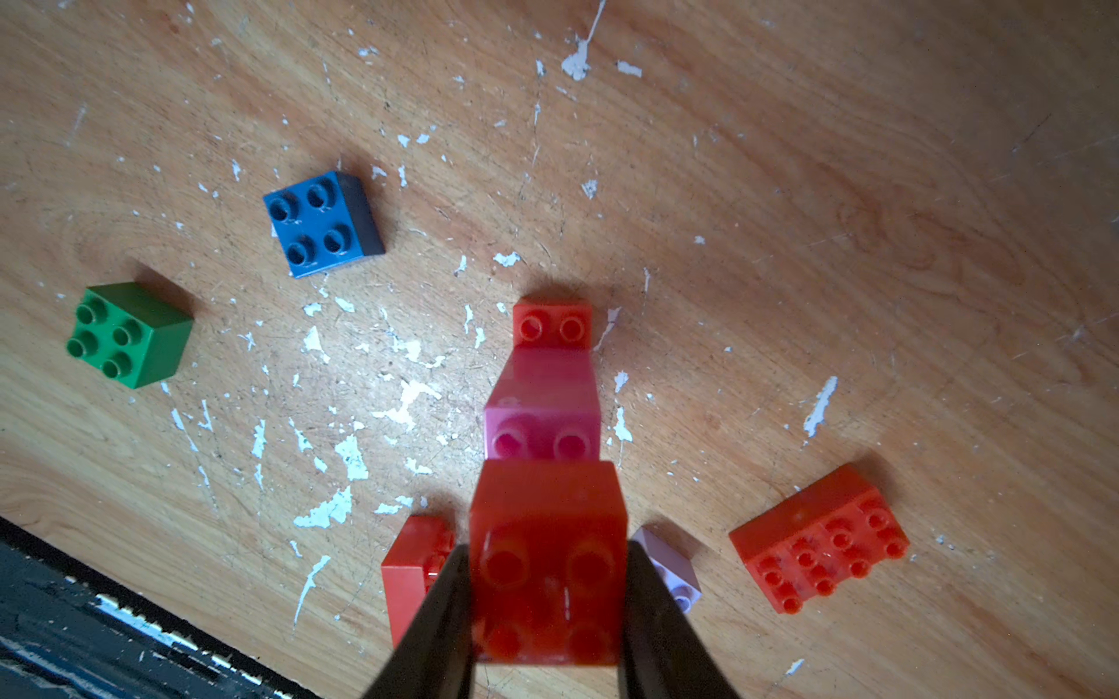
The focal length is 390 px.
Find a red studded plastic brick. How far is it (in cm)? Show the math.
Location: (817, 542)
Opposite edges: (756, 580), (884, 504)
Size in the image = √((884 - 756)² + (580 - 504)²) = 149 px
True size ≈ 6.1 cm
Distance from the camera = focal length · true size / size in the image = 390 · 6.1 / 149 = 16.0 cm
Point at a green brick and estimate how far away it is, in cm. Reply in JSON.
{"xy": [130, 331], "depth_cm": 16.6}
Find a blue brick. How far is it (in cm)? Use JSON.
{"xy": [320, 214], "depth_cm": 15.4}
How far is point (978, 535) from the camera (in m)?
0.188
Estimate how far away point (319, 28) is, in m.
0.157
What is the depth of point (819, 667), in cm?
21.0
